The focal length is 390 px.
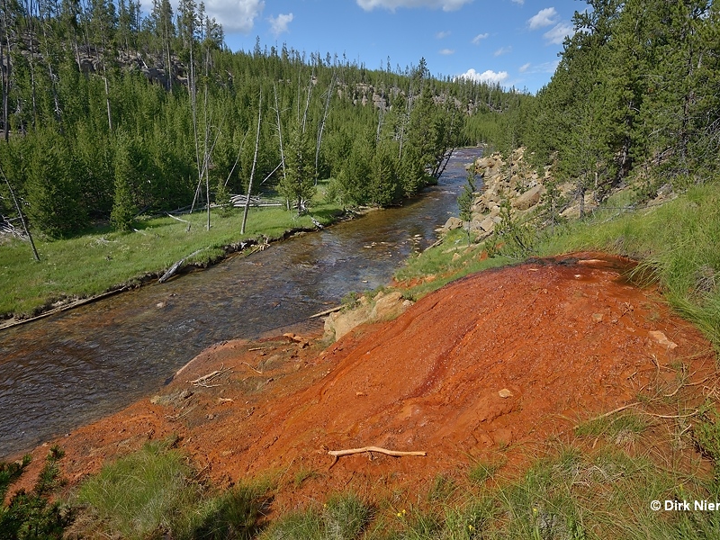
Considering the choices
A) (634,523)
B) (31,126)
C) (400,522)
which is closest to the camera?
(634,523)

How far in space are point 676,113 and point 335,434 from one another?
11.3 m

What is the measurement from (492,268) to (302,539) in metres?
7.36

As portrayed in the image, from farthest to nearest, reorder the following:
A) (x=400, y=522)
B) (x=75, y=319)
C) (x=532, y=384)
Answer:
(x=75, y=319) → (x=532, y=384) → (x=400, y=522)

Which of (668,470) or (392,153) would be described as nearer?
(668,470)

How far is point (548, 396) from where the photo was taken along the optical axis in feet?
14.6

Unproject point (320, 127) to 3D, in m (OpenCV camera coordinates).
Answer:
(-5.95, -21.98, 59.59)

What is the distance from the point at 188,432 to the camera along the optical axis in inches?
327

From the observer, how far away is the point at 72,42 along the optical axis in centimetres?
7821

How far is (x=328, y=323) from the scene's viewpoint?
44.1ft

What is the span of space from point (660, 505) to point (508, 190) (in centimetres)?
3947

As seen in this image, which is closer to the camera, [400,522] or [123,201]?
[400,522]

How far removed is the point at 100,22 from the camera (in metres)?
64.1

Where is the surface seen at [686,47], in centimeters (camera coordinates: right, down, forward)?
(974, -665, 1115)

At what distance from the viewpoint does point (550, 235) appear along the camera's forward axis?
12775 mm

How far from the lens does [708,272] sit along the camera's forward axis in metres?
5.02

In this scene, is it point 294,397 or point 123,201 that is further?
point 123,201

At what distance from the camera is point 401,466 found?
445 cm

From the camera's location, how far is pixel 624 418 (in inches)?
149

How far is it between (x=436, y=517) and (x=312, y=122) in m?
67.5

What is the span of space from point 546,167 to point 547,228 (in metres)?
29.2

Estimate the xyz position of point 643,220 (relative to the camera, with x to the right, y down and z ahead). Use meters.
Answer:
(6.05, -1.07, 7.99)

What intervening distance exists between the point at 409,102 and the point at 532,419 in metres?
76.0
